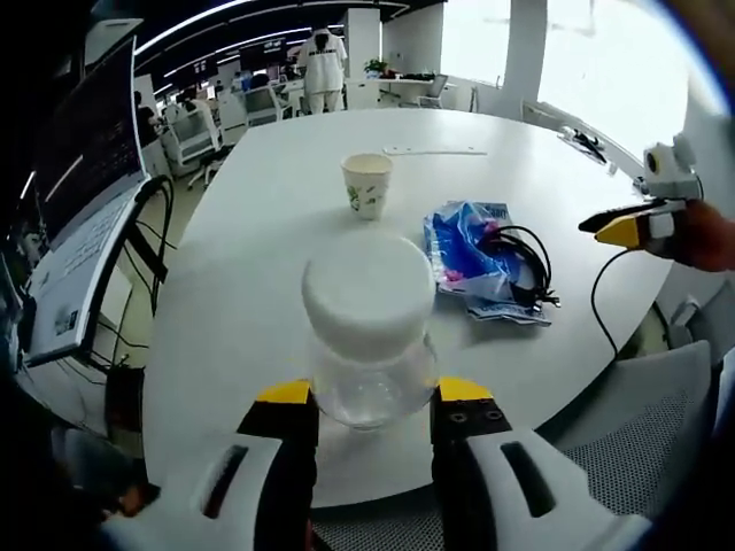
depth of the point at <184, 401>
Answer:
That's 171 mm.
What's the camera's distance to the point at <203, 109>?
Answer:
Looks like 1530 mm.
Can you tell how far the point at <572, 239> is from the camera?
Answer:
336 mm from the camera.
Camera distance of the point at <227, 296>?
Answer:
I'd say 261 mm.
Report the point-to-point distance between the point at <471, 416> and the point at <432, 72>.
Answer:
About 4112 mm.
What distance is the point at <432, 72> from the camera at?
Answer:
Roughly 2650 mm.
